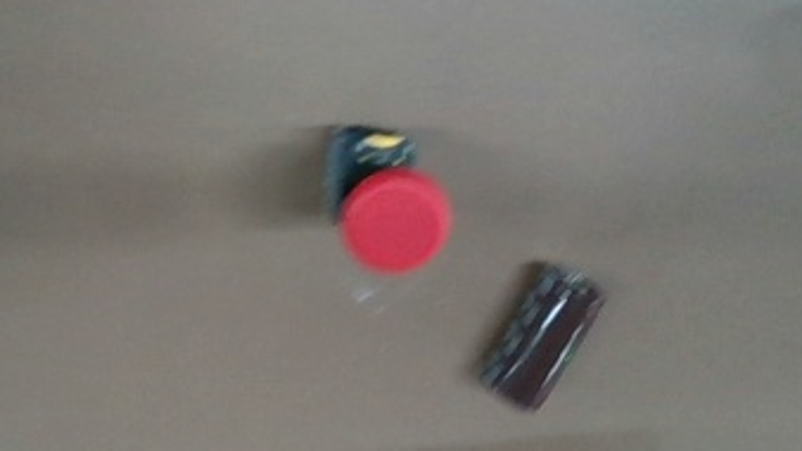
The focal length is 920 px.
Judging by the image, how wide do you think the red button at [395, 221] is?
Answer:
3.9 centimetres
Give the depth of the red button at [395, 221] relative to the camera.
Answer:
32.4 centimetres
